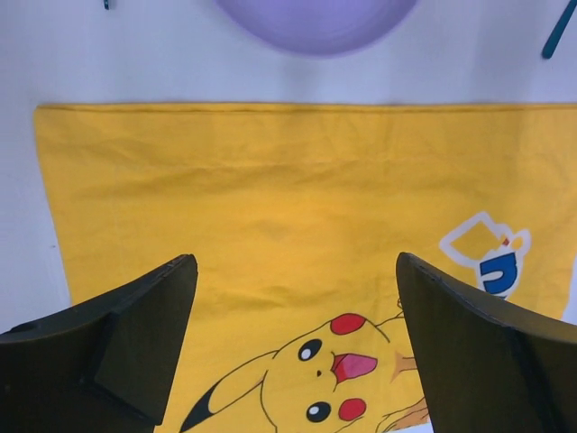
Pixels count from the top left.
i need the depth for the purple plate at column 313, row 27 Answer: around 277 mm
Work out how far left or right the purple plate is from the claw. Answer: right 13 mm
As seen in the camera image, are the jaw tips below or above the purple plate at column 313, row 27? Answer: below
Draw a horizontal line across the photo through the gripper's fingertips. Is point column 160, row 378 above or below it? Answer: below
